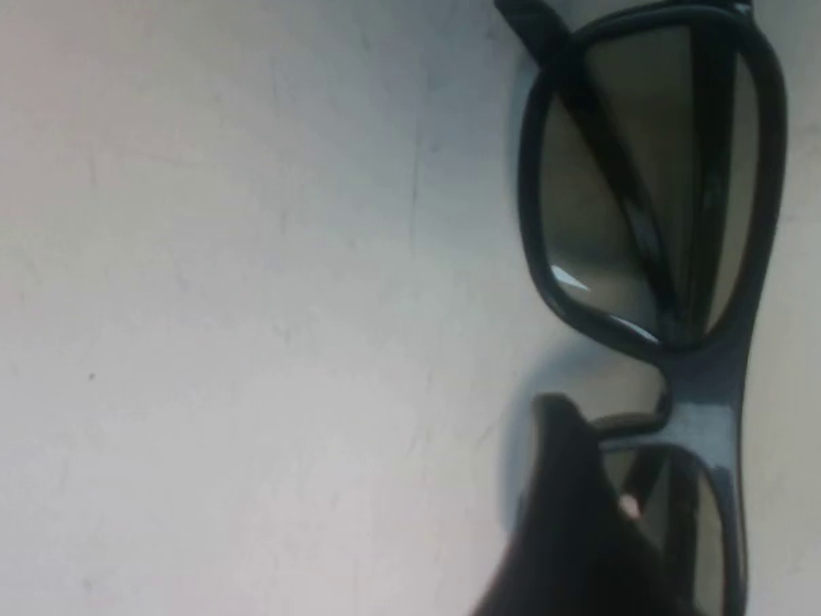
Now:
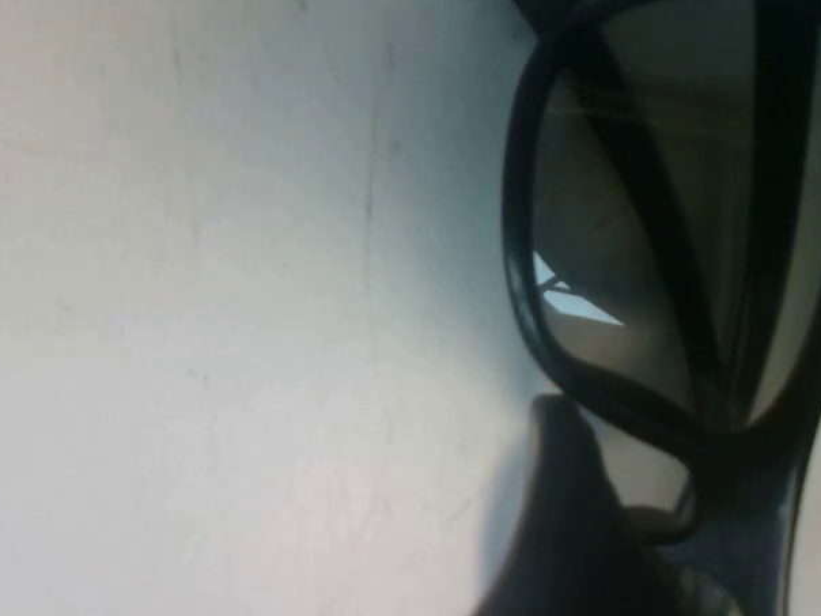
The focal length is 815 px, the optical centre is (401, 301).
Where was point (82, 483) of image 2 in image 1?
[184, 425]
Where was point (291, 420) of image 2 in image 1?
[352, 367]
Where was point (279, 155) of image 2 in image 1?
[346, 157]
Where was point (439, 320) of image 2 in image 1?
[467, 283]
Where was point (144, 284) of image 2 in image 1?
[240, 261]
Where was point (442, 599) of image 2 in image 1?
[470, 512]
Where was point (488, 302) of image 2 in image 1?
[504, 268]
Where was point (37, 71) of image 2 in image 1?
[163, 96]
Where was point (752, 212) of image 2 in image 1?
[698, 192]
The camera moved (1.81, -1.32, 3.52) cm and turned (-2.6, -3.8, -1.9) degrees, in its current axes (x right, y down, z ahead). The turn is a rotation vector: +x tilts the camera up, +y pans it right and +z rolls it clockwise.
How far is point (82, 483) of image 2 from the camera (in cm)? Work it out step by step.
Same point in image 1: (184, 425)
Lens distortion: small
With the camera's turn undone = (184, 425) rotated by (2.6, 3.8, 1.9) degrees = (239, 380)
Disparity in x = 239 - 82 = 157 px
Pixels from centre = 239 - 401 = -162 px
Depth = (focal length × move right - pixels from centre × move ahead) / disparity = (815 × 1.81 - (-162) × 3.52) / 157 = (1475.15 - (-570.24)) / 157 = 2045.39 / 157 = 13.0 cm
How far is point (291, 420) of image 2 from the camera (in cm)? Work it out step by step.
Same point in image 1: (352, 367)
Lens distortion: small
With the camera's turn undone = (352, 367) rotated by (2.6, 3.8, 1.9) degrees = (405, 329)
Disparity in x = 405 - 291 = 114 px
Pixels from centre = 405 - 401 = 4 px
Depth = (focal length × move right - pixels from centre × move ahead) / disparity = (815 × 1.81 - 4 × 3.52) / 114 = (1475.15 - 14.08) / 114 = 1461.07 / 114 = 12.8 cm
